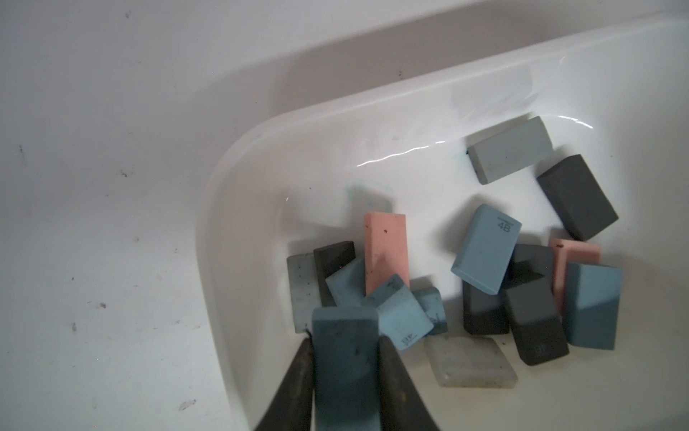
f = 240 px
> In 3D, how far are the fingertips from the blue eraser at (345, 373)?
About 1.5 centimetres
